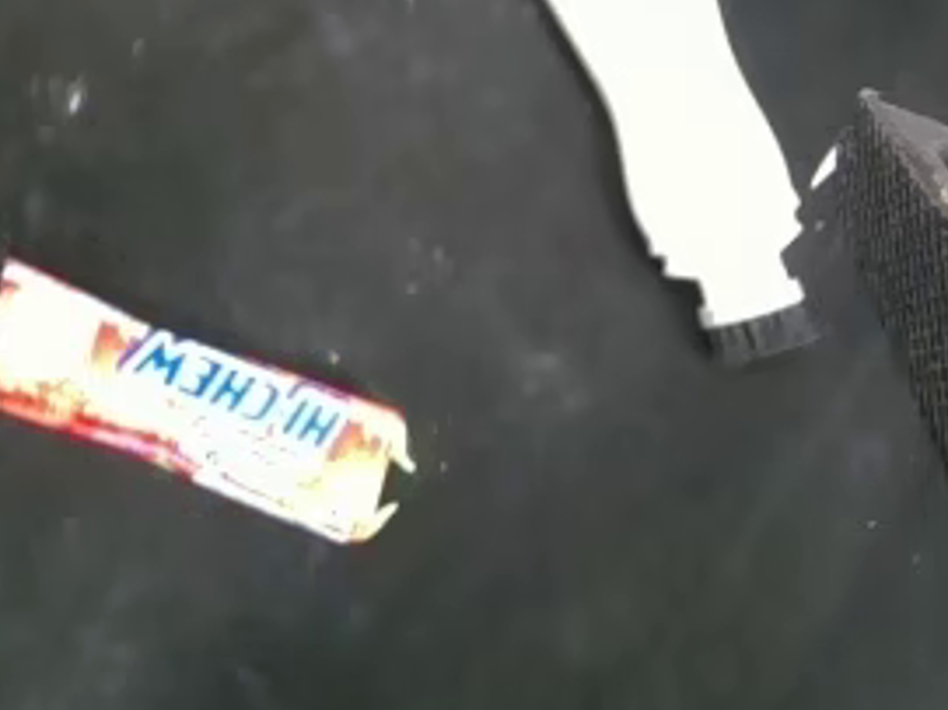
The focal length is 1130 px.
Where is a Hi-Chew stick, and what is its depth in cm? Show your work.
Position in the image: (194, 400)
Edge pixels: (170, 469), (216, 351)
Size in pixels = √((216 - 170)² + (469 - 351)²) = 127 px
Real size ≈ 2.7 cm
Distance = focal length · real size / size in pixels = 1130 · 2.7 / 127 = 24.0 cm
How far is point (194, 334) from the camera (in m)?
0.26
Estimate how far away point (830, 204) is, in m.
0.35
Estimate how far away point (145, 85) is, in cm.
27.6
